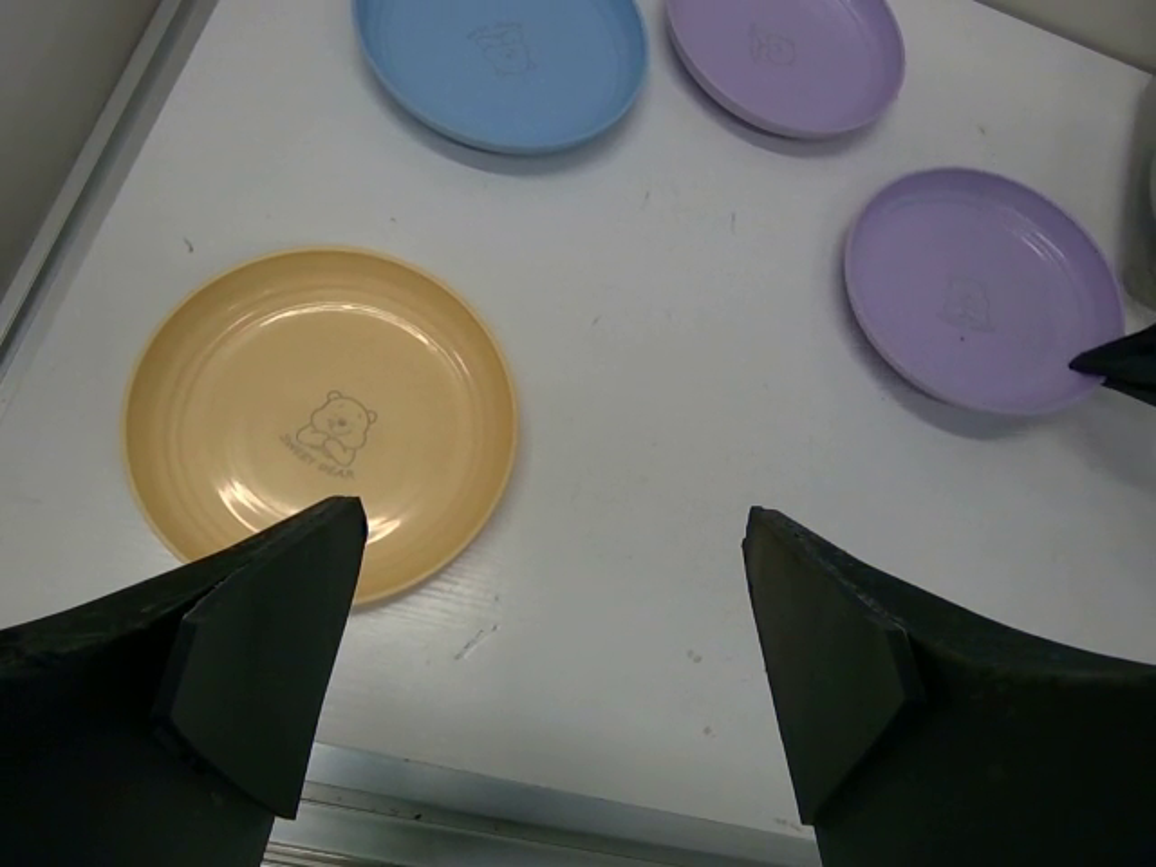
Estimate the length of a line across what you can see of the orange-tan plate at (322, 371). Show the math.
Real size ≈ 19.7 cm
Edges: (135, 370), (512, 464)
Size in pixels = sqrt((512 - 135)^2 + (464 - 370)^2) = 389 px
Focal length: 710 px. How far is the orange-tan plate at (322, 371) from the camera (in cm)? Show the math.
Depth = focal length * real size / size in pixels = 710 * 19.7 / 389 = 36.0 cm
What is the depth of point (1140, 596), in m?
0.48
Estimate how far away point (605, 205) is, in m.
0.47
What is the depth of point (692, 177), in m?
0.50
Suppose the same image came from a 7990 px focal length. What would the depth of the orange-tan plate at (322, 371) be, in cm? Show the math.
Depth = focal length * real size / size in pixels = 7990 * 19.7 / 389 = 404.6 cm
